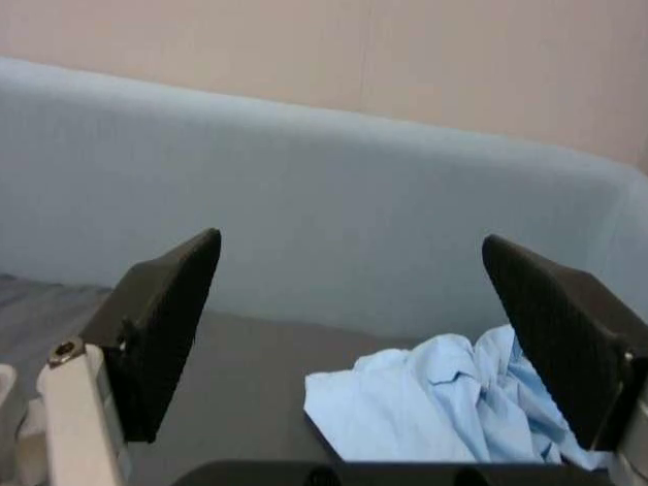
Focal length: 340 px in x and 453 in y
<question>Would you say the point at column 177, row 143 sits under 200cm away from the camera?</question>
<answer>yes</answer>
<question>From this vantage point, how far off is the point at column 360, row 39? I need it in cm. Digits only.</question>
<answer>75.3</answer>
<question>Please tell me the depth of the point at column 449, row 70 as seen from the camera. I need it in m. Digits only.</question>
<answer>0.763</answer>
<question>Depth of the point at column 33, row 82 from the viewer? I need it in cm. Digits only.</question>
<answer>71.8</answer>
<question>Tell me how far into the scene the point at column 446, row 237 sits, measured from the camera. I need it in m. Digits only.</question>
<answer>0.756</answer>
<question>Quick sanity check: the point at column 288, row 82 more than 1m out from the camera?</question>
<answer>no</answer>
